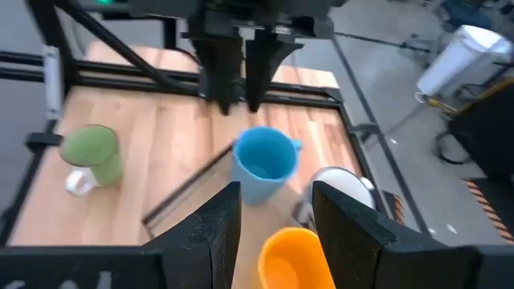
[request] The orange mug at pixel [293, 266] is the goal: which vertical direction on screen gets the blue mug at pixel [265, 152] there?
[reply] Down.
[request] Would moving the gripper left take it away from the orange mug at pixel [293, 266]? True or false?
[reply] True.
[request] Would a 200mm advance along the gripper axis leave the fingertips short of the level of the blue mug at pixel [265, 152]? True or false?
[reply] True.
